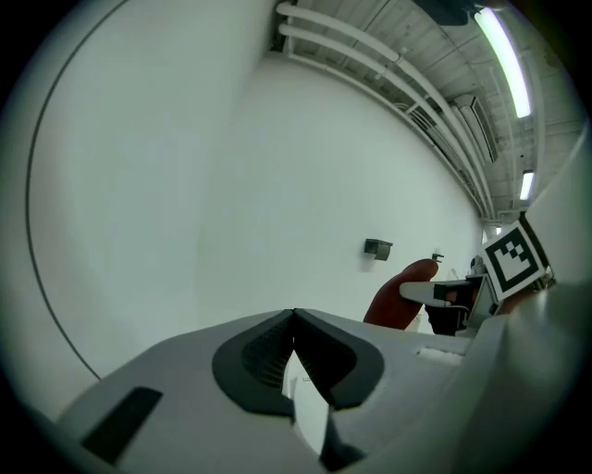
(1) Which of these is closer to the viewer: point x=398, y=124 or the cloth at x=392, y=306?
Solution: cloth at x=392, y=306
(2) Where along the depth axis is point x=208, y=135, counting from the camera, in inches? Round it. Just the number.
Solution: 20
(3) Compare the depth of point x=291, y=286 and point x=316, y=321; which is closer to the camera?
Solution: point x=316, y=321
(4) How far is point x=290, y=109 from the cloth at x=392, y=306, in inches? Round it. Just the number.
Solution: 46
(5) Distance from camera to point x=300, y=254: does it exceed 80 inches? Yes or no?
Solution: No.
